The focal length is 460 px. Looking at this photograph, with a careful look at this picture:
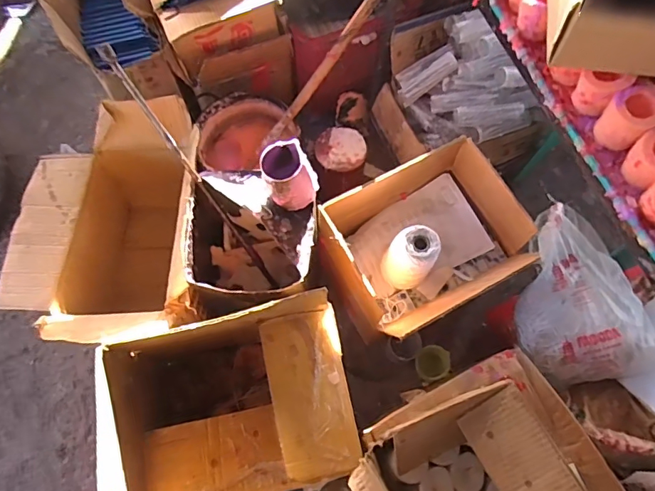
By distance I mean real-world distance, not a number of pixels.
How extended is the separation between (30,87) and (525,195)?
1471 millimetres

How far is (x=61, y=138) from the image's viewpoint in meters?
1.309

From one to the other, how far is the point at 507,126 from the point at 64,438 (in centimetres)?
122.1

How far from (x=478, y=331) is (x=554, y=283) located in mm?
318

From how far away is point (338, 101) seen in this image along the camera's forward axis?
130.3cm

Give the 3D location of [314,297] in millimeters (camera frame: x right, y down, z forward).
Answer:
(-20, 80, 695)

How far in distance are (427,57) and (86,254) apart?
2.971ft

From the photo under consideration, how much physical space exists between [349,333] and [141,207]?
1.996ft

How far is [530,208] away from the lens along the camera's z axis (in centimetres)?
120.2

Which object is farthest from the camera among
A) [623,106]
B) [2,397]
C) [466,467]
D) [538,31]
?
[2,397]

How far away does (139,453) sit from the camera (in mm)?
682

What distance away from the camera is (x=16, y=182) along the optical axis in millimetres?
1247

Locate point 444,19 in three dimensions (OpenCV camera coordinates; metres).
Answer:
(0.281, -0.542, 1.095)

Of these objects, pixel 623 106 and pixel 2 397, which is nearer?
pixel 623 106

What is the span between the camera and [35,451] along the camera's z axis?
0.996 metres

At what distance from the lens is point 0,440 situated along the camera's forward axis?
3.256 ft

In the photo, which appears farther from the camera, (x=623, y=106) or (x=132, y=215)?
(x=132, y=215)

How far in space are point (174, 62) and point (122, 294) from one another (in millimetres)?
582

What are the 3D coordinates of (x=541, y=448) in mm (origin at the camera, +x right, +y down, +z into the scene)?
(283, 269, 605)

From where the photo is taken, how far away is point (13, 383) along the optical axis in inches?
41.44

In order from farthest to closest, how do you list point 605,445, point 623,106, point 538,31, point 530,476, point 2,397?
point 2,397 → point 605,445 → point 530,476 → point 538,31 → point 623,106

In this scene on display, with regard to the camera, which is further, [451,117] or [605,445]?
[451,117]

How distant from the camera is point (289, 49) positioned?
115.2 cm
